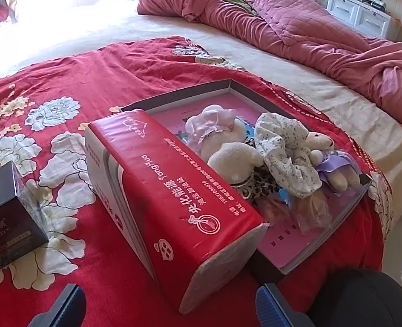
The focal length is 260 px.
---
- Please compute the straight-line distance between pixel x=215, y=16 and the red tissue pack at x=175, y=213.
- 94.7cm.
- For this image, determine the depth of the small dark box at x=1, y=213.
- 18.4cm.
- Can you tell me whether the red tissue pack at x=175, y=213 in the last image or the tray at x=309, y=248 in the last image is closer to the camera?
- The red tissue pack.
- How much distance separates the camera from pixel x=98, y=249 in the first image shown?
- 23.2cm.
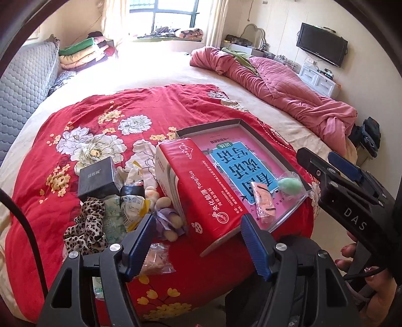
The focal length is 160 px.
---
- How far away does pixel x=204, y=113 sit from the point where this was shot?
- 49.7cm.
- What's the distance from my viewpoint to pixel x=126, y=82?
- 65.2cm.
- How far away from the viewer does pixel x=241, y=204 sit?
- 20.5cm.
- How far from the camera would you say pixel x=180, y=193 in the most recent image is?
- 20.8cm.
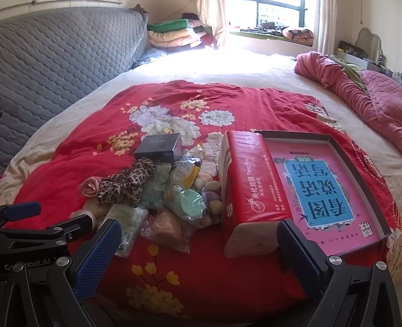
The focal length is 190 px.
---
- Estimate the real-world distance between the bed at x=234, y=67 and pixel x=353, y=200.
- 103.5cm.
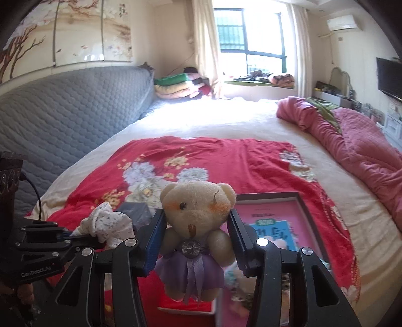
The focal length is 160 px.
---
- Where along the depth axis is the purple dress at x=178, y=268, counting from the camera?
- 8.8cm.
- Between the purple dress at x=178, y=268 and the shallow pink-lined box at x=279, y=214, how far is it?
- 32.5cm.
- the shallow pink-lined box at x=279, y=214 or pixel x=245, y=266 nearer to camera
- Pixel x=245, y=266.
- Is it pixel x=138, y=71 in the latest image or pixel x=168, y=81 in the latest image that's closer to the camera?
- Pixel x=138, y=71 in the latest image.
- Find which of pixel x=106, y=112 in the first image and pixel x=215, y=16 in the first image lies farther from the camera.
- Pixel x=215, y=16 in the first image.
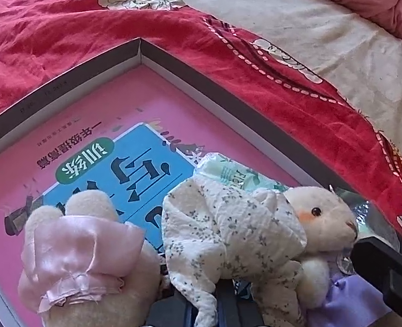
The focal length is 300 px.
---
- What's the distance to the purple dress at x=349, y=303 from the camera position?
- 11.0cm.
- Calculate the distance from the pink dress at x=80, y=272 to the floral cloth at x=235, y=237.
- 5.8cm.
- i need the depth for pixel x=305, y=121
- 25.2cm.
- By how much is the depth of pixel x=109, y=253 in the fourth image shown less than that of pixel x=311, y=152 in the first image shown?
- 22.3cm.
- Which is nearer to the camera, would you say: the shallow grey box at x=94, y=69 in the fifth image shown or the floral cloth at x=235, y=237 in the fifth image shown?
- The floral cloth.
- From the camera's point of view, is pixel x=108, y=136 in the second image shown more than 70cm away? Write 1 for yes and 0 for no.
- 0
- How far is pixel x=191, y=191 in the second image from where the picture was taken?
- 20.1cm.
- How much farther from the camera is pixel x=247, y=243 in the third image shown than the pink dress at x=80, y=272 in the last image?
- 11.1cm.
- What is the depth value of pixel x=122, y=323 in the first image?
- 18.0cm.
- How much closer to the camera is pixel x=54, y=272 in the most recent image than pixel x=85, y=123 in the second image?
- 31.2cm.
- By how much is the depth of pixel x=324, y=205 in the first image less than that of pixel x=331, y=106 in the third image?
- 38.9cm.
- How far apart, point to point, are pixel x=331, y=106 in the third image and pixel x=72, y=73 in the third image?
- 123.7cm.
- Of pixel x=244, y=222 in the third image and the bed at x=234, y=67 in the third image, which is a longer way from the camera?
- The bed at x=234, y=67 in the third image.
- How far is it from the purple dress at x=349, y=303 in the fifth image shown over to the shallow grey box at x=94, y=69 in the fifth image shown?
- 25.4cm.
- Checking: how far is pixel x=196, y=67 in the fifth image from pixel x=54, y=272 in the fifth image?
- 23.4cm.
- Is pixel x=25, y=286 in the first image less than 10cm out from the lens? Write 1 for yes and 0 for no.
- 0
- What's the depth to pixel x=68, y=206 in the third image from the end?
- 29.3cm.
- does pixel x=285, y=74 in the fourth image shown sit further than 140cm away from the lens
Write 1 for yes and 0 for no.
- 1
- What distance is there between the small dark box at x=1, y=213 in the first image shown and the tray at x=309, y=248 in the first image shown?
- 29.9cm.
